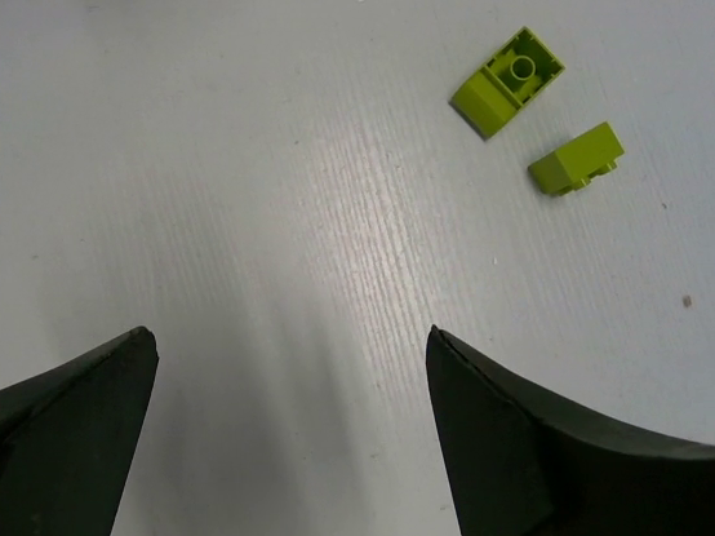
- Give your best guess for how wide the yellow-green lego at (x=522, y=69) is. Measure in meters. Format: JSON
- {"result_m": 0.031}
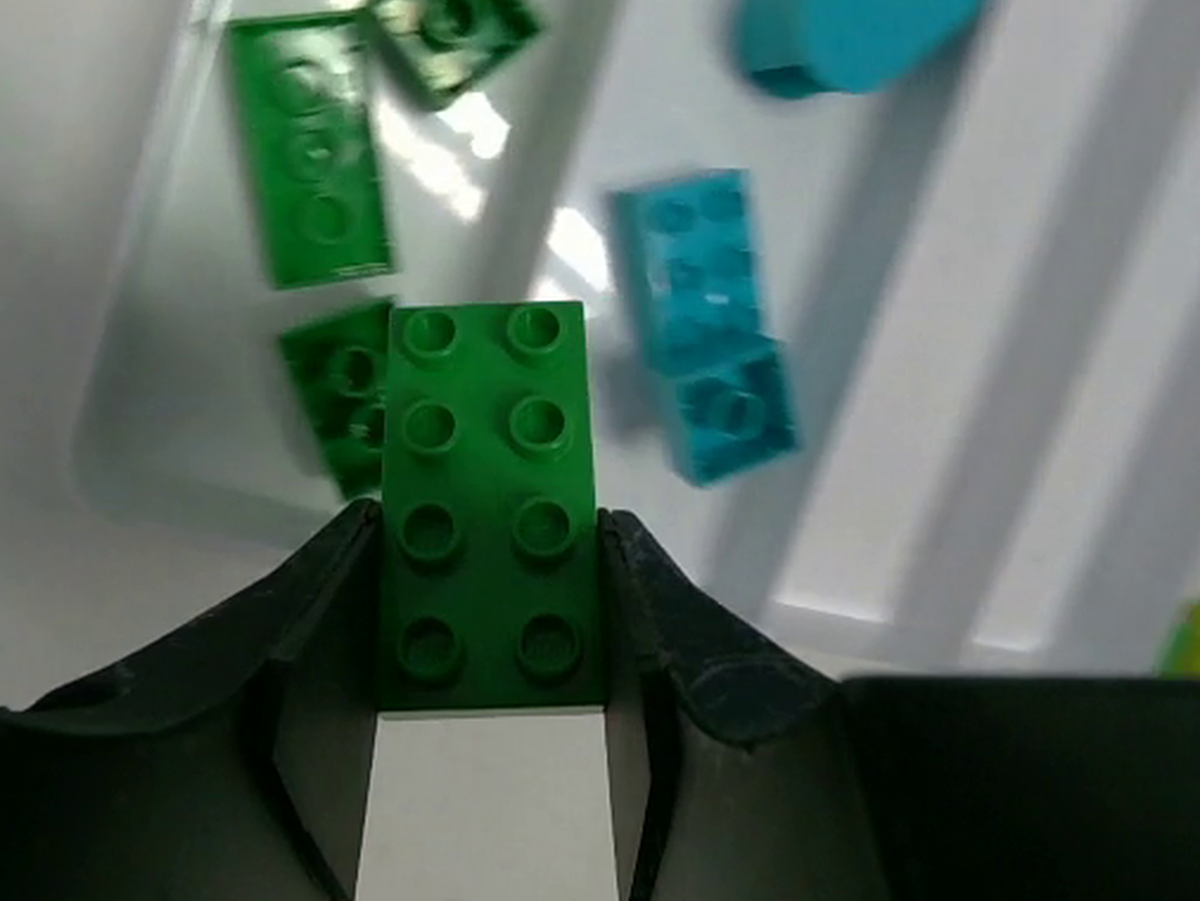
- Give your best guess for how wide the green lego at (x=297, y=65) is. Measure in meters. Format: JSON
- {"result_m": 0.031}
